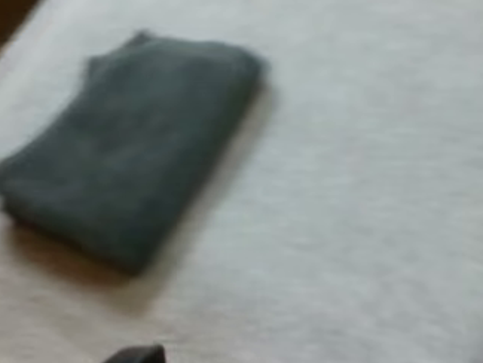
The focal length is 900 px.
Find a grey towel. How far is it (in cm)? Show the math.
Position in the image: (107, 179)
Edges: (58, 237), (188, 42)
Size in the image = √((188 - 58)² + (237 - 42)²) = 234 px
True size ≈ 16.0 cm
Depth = focal length · true size / size in the image = 900 · 16.0 / 234 = 61.5 cm
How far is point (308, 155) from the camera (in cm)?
54.8
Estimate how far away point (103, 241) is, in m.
0.552
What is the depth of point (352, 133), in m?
0.544
